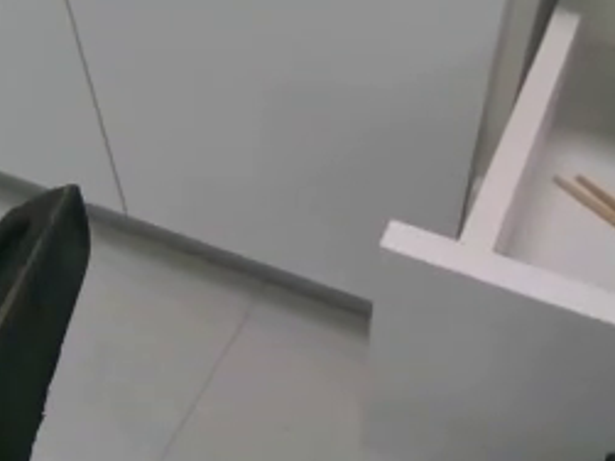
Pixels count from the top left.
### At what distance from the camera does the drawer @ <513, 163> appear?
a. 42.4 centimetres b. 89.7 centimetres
a

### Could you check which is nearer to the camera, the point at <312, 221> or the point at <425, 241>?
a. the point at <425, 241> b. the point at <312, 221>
a

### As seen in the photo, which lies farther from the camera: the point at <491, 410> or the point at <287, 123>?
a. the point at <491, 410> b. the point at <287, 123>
b

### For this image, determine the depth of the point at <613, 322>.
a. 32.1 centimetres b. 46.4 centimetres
a

